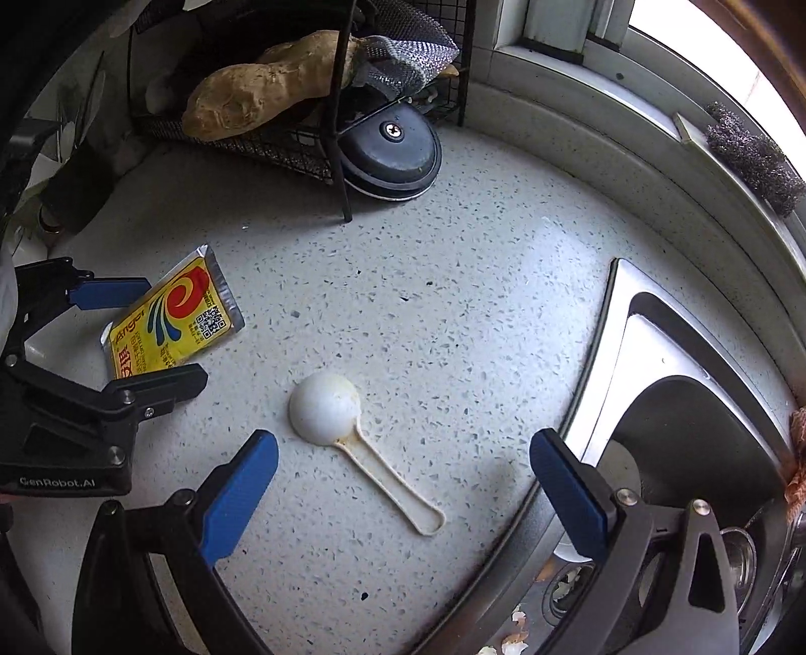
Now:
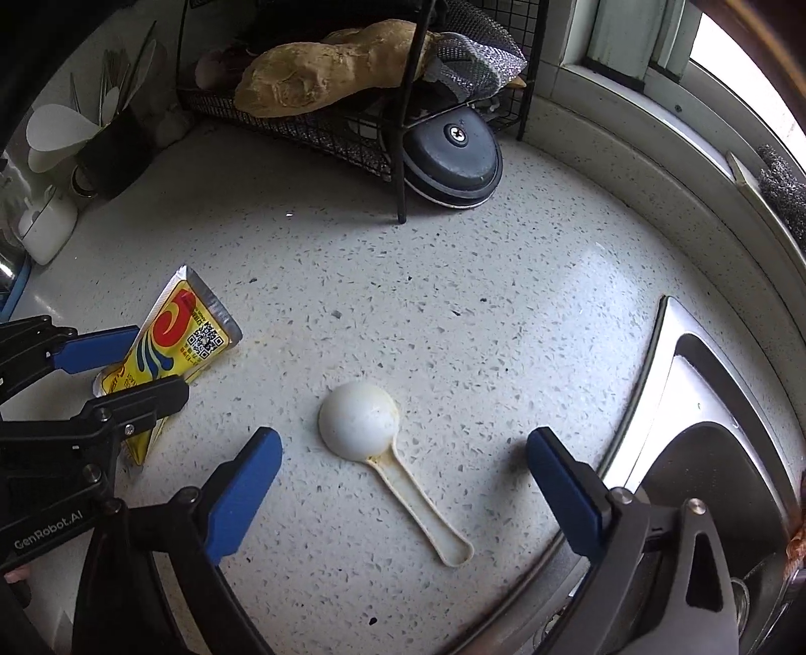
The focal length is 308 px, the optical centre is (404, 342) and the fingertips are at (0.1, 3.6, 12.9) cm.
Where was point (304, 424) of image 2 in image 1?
[277, 417]
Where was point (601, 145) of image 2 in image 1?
[540, 121]
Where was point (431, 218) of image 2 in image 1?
[375, 213]
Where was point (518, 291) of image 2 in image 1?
[462, 271]
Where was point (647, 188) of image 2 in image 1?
[590, 157]
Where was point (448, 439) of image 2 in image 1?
[407, 415]
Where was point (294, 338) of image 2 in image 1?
[260, 341]
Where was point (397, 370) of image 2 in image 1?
[354, 357]
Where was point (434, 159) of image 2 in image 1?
[372, 158]
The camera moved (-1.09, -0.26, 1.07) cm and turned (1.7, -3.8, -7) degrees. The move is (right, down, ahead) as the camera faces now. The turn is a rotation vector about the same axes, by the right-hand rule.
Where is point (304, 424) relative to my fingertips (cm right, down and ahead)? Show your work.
Match in image 1: (277, 417)
Lens distortion: too large to triangulate
Estimated depth ≈ 11.4 cm
Right of the camera ≈ -4.0 cm
Down from the camera ≈ 3.2 cm
Offset = (right, down, depth) - fingertips = (-4.0, 3.2, 11.4) - (0.1, 3.6, 12.9) = (-4.1, -0.4, -1.5) cm
If I closed now, would that point be between the fingertips? maybe
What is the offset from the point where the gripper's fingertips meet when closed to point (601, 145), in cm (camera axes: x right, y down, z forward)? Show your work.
Match in image 1: (540, 121)
Lens distortion: too large to triangulate
Estimated depth ≈ 14.8 cm
Right of the camera ≈ 13.6 cm
Down from the camera ≈ -13.6 cm
Offset = (right, down, depth) - fingertips = (13.6, -13.6, 14.8) - (0.1, 3.6, 12.9) = (13.5, -17.2, 1.9) cm
If I closed now, would that point be between the fingertips? no
